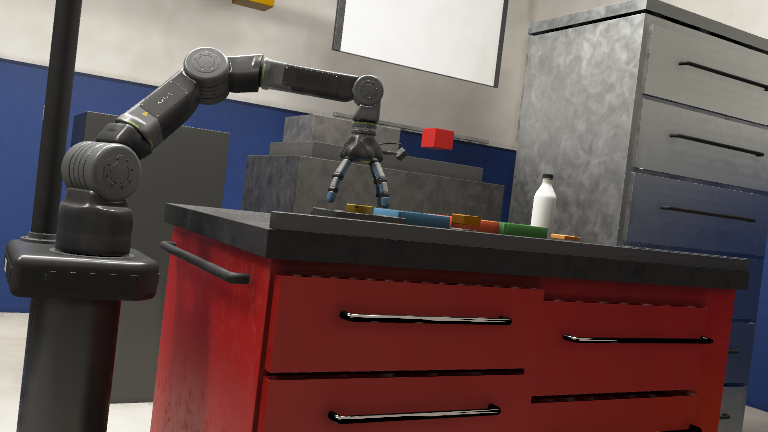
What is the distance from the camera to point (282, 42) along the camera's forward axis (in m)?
5.643

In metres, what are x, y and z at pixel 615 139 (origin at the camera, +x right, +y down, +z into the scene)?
(0.902, -0.298, 2.816)

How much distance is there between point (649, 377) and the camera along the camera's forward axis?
1715 mm

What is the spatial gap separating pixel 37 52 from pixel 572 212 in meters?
3.737

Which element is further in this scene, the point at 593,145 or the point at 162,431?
the point at 593,145

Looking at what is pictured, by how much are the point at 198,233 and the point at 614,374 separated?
99.1 cm

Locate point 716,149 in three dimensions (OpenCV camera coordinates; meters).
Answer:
(1.375, -0.275, 2.988)

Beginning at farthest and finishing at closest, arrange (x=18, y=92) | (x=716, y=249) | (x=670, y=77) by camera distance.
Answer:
(x=18, y=92) → (x=716, y=249) → (x=670, y=77)

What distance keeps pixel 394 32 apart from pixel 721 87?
2.380m

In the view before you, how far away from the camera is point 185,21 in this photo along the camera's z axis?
17.270 ft

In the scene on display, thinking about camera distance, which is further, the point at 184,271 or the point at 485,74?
the point at 485,74

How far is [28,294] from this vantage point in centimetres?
133.0

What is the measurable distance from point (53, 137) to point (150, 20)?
3.909 m

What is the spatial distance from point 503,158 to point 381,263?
554.2 centimetres

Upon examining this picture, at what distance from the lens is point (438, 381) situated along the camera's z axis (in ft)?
4.625

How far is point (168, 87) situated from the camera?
155.7 centimetres

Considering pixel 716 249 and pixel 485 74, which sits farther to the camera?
pixel 485 74

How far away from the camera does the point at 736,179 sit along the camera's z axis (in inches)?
120.78

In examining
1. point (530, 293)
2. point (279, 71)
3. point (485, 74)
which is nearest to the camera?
point (530, 293)

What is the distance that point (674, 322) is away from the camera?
1.745 m

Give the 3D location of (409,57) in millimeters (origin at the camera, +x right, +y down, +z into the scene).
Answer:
(173, -1075, 4900)

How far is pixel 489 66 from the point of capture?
523.8 cm

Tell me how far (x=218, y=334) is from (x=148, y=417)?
5.978 ft
